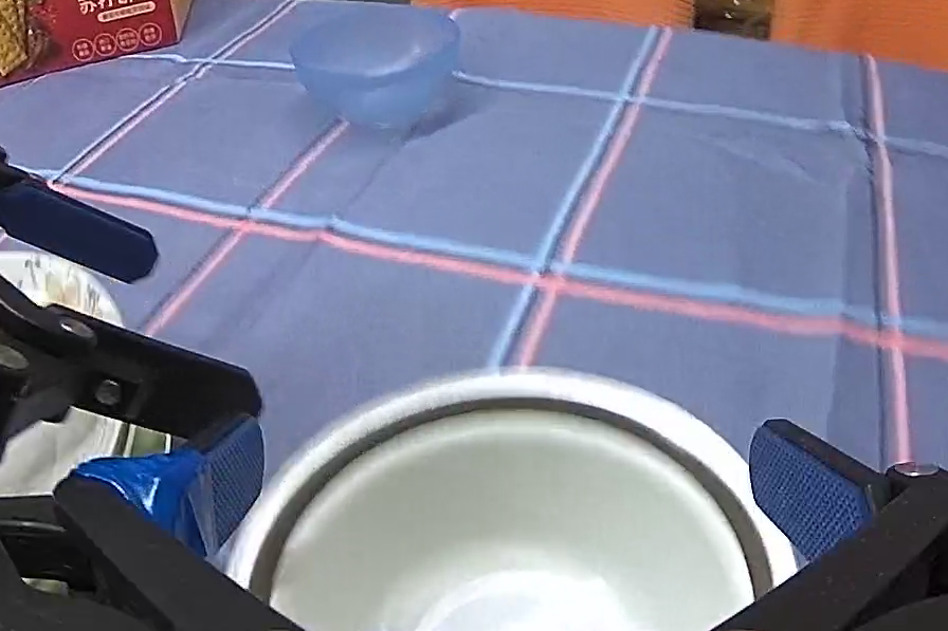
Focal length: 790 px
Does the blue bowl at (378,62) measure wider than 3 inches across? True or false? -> true
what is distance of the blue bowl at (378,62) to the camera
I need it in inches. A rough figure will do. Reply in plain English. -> The distance between the lens and the blue bowl at (378,62) is 17 inches.
